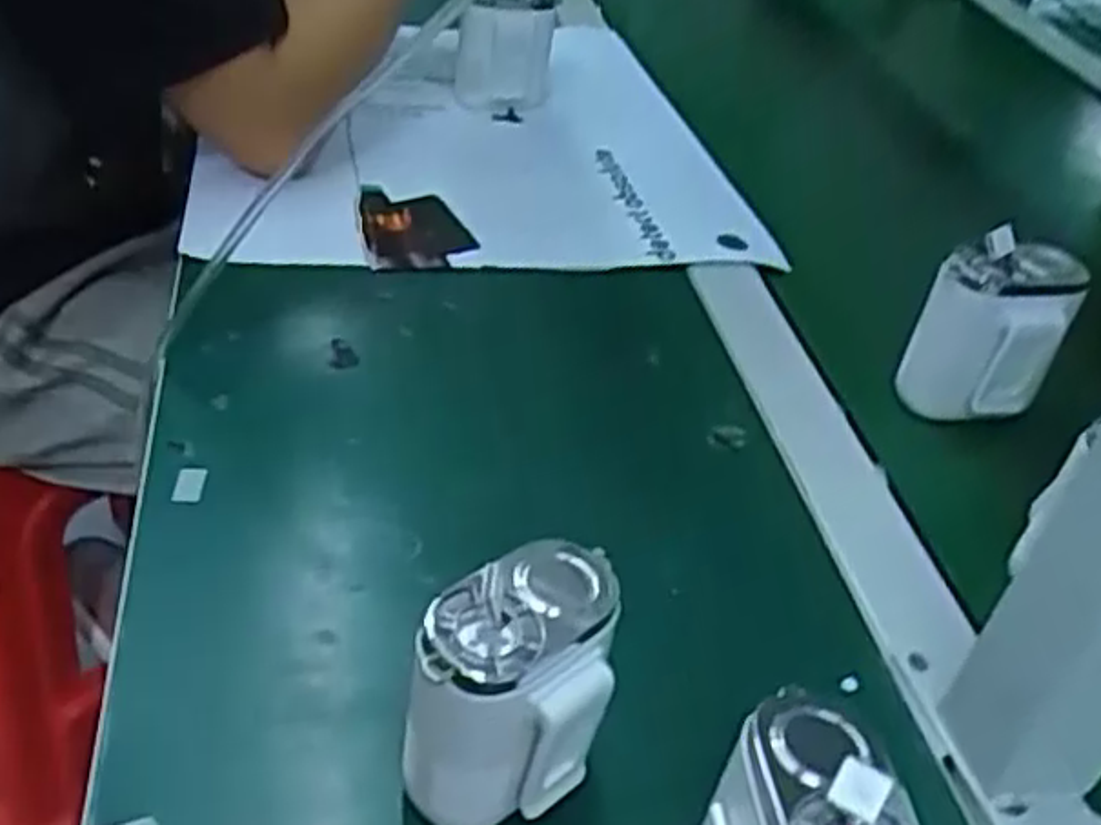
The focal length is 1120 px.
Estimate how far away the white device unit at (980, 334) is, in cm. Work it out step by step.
Endpoints: (1011, 225), (921, 417)
Physical size ≈ 10.2 cm
Apparent size = √((1011 − 921)² + (417 − 225)²) = 212 px
Distance = focal length × physical size ÷ apparent size = 1120 × 10.2 ÷ 212 = 53.9 cm
